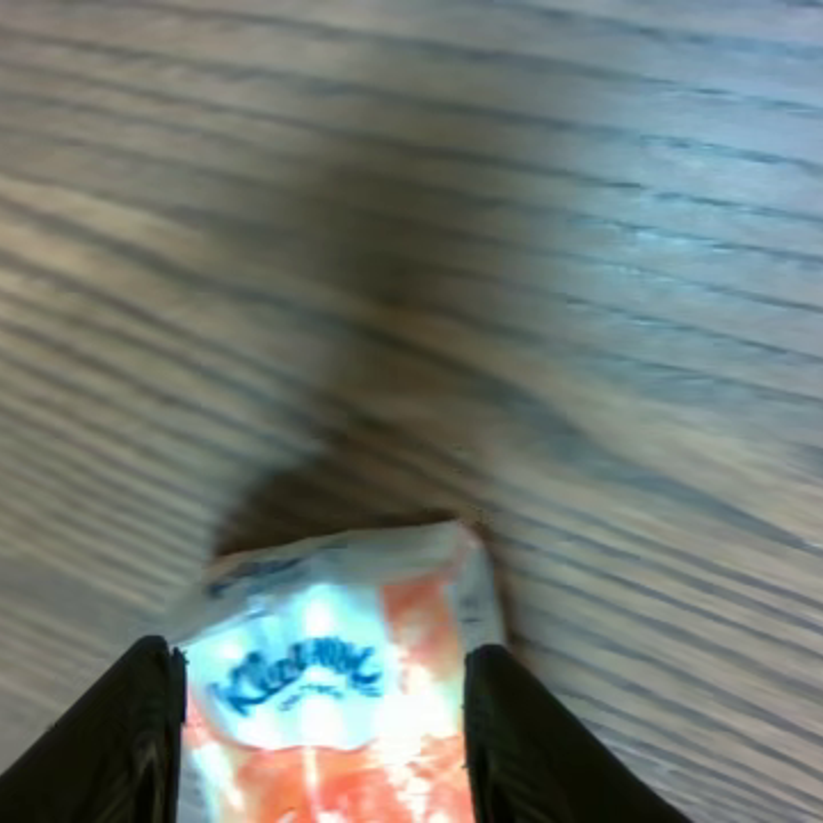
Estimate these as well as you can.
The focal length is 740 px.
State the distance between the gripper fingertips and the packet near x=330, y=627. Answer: 0.6 in
